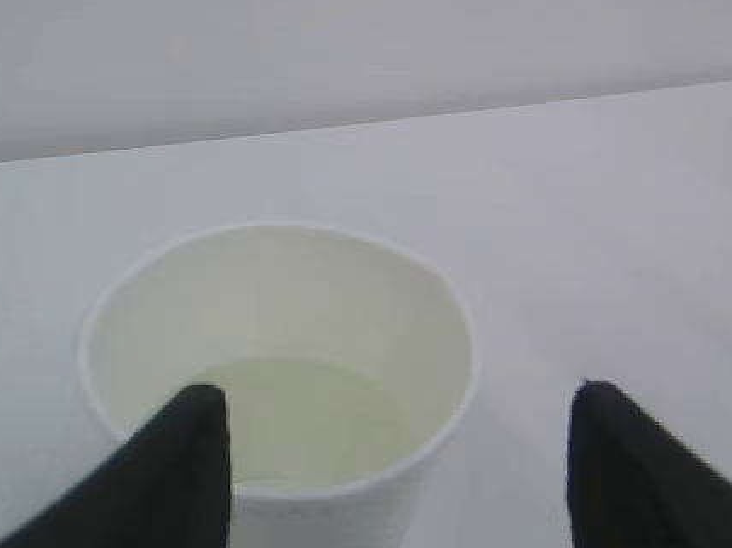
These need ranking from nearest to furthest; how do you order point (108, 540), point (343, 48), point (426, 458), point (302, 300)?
point (108, 540)
point (426, 458)
point (302, 300)
point (343, 48)

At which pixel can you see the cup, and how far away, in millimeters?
[283,397], 243 millimeters

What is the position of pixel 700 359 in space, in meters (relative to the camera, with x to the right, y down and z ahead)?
(0.153, 0.039, 0.385)

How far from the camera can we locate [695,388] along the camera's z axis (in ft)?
1.210

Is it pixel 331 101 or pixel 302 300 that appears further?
pixel 331 101

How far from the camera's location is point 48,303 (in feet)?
1.178

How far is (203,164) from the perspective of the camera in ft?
1.523

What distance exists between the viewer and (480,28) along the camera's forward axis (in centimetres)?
54.0

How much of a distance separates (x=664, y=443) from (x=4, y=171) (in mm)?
409

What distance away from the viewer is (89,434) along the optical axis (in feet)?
1.010

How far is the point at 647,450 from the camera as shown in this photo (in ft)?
0.304

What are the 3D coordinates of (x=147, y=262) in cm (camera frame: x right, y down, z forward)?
(-5.1, -0.3, 19.6)

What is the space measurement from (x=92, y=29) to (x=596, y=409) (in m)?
0.395

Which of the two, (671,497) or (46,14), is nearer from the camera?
(671,497)

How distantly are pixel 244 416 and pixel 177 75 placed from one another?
0.281m

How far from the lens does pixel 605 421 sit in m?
0.100

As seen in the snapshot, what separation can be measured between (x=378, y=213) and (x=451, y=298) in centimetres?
24.7

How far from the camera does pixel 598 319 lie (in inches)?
15.73
